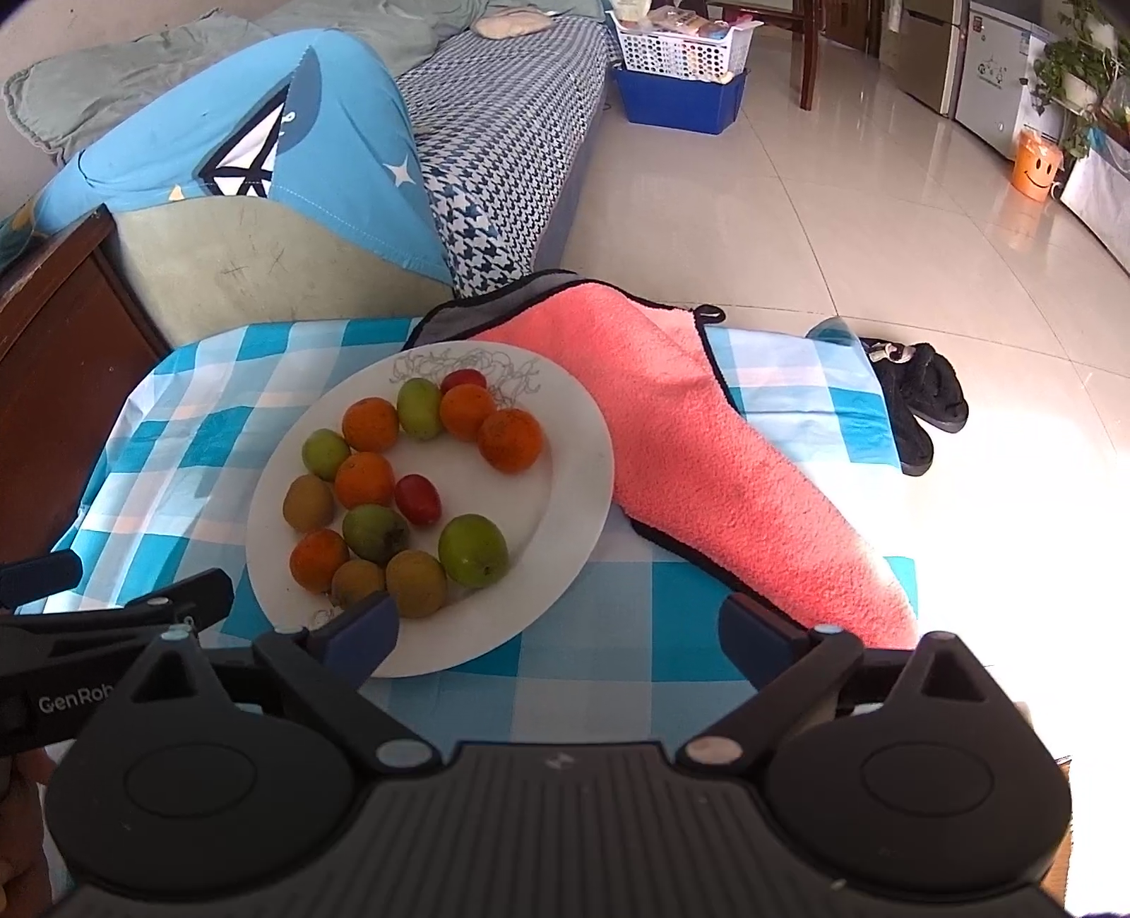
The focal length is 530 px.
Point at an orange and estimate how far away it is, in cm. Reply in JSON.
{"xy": [512, 441], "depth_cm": 25.1}
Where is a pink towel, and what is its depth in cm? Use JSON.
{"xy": [700, 476], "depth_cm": 22.9}
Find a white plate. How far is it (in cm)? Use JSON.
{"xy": [551, 511], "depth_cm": 24.3}
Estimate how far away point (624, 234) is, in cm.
100.2
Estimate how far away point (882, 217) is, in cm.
100.9
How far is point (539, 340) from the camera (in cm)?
30.9
